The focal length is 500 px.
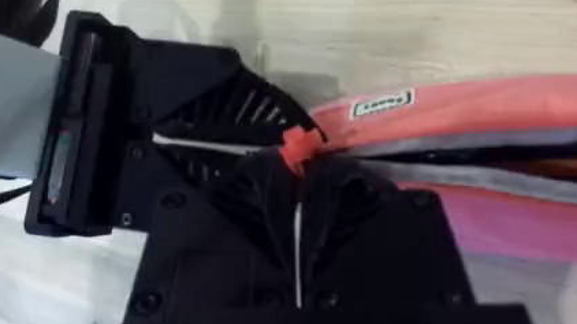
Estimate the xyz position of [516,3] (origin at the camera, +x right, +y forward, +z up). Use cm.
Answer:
(14.0, 29.9, 9.7)

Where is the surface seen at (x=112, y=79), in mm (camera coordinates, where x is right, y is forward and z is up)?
(-79, 223, 37)

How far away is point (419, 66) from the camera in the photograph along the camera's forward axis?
321 millimetres

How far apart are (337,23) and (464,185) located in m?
0.166

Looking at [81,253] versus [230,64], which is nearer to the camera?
[230,64]

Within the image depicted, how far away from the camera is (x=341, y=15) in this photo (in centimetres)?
34.3

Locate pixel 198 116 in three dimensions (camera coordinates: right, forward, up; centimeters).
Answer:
(-4.1, 23.0, 2.1)

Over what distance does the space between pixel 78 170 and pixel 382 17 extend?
21.7 centimetres

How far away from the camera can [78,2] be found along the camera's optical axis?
0.441 meters

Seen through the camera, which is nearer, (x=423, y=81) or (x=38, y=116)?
(x=38, y=116)

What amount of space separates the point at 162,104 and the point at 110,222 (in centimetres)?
5.8

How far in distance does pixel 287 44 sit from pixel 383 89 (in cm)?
7.9

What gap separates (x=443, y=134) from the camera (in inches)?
8.55

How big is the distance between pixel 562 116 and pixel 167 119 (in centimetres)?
17.0

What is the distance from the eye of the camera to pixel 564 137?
20.7 centimetres

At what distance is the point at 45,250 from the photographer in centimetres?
44.6

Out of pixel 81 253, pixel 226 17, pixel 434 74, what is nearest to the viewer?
pixel 434 74

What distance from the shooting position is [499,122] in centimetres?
21.1

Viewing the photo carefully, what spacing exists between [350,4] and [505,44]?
105 millimetres

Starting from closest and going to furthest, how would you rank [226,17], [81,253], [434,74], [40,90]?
1. [40,90]
2. [434,74]
3. [226,17]
4. [81,253]

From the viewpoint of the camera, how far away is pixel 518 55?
29.8cm

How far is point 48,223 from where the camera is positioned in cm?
21.5

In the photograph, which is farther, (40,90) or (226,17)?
(226,17)
